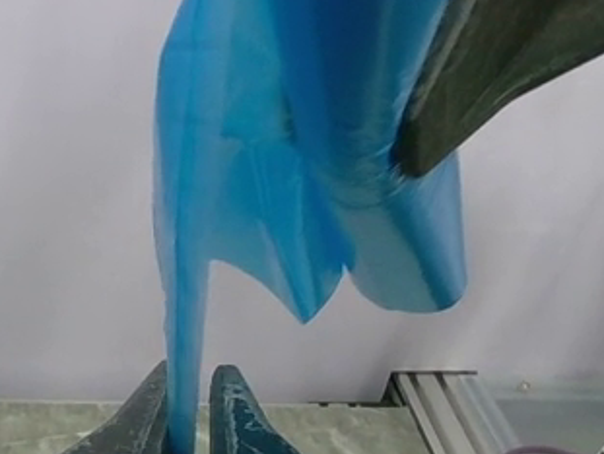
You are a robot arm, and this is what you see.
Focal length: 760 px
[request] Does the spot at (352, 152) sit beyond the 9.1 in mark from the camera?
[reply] no
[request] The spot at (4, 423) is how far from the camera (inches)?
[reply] 24.1 in
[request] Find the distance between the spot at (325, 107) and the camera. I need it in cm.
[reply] 10.2 cm
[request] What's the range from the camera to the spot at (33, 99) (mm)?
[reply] 563 mm
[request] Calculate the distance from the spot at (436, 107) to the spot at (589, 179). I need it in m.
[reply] 0.653 m
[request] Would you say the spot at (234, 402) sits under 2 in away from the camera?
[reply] no
